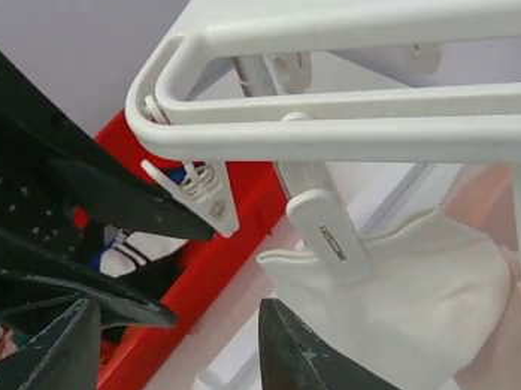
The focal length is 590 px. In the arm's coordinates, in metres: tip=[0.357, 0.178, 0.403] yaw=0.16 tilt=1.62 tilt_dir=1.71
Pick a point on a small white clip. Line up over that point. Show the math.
Small white clip: at (205, 193)
Going straight down, the gripper lands: below the image
Error right in the image ≈ -0.006 m
Error up in the image ≈ 0.088 m
Image right, in the arm's axes = (cos(yaw), sin(yaw)) = (cos(0.16), sin(0.16)) = (0.987, 0.159)
Image up, in the arm's axes = (-sin(yaw), cos(yaw)) = (-0.159, 0.987)
Move = error right × image right + error up × image up = -0.006 × (0.987, 0.159) + 0.088 × (-0.159, 0.987) = (-0.020, 0.086) m
New position = tip + move = (0.357, 0.178) + (-0.020, 0.086) = (0.337, 0.264) m
Distance to move = √((-0.020)² + 0.086²) = 0.088 m
Lined up before the move (within 0.02 m)? 0.088 ≥ 0.02, so no
